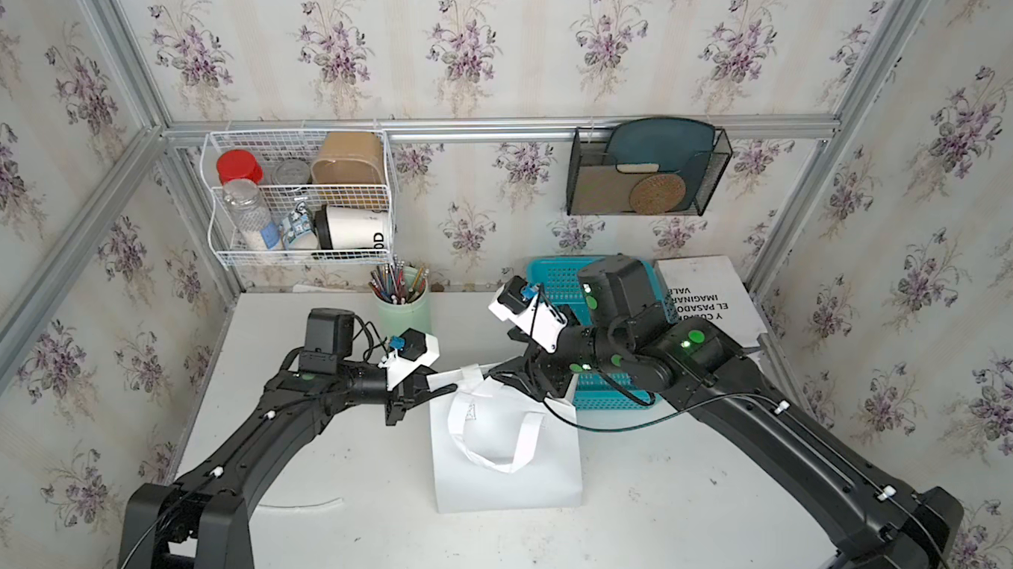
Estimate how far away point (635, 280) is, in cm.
54.0
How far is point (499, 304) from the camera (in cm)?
61.5
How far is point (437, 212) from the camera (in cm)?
112.8
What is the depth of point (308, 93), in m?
0.944
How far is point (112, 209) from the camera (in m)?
0.813
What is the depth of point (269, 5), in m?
0.842
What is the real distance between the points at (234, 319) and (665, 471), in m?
0.934
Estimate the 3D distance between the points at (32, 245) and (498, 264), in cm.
81.6
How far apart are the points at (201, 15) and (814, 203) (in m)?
1.133
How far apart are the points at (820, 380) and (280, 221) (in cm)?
106.2
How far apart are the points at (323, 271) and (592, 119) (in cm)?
66.3
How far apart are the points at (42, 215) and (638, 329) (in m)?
0.781
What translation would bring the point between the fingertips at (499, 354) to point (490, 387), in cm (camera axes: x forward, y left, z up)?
-1.8, 1.2, -4.2
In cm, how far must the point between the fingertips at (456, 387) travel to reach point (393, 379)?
10.4
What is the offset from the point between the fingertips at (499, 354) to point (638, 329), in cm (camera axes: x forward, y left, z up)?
-16.9, -13.4, 3.1
